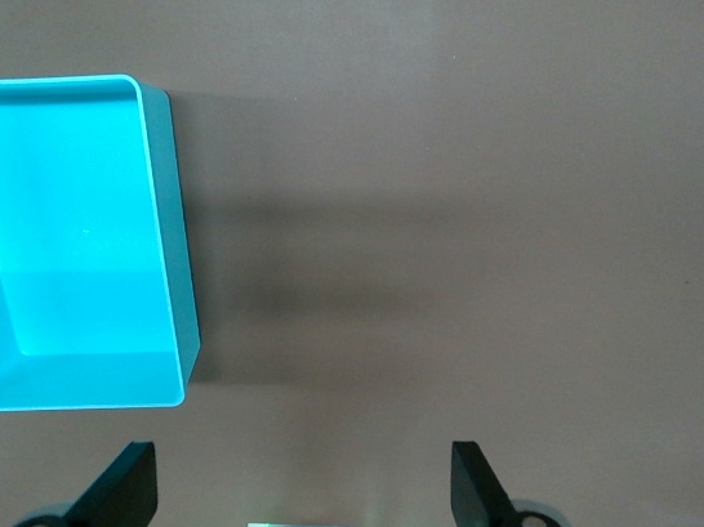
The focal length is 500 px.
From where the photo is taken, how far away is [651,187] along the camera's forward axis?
21.74 inches

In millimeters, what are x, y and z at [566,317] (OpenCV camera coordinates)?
(255, 64, 602)

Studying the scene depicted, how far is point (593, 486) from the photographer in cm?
68.8

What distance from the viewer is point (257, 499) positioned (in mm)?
679

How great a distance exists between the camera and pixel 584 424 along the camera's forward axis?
2.145 feet

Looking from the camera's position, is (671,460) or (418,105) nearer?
(418,105)

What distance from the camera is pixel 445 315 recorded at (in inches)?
23.43

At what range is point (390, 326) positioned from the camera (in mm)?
597

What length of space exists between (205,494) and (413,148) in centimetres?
53.0

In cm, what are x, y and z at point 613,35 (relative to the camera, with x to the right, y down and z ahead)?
(26.0, -22.7, 50.0)

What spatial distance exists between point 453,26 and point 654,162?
0.264m

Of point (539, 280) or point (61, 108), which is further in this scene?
point (539, 280)

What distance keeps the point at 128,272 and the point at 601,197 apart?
0.536 m

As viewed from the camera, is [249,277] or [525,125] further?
[249,277]

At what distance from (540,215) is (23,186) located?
0.566m

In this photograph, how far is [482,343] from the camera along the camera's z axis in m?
0.609

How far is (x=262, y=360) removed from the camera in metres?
0.608

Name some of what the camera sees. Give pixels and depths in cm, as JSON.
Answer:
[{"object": "cyan bin", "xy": [172, 202], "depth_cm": 49.7}]
